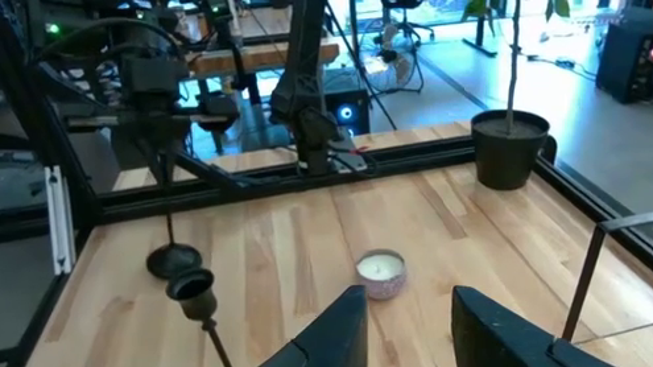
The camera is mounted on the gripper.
Question: Would a person facing the camera need to reach to their left to get the matte black candlestick holder at <190, 284>?
Answer: no

Question: Which way should the gripper drift, right or left, to steer clear of the matte black candlestick holder at <190, 284>?
Answer: right

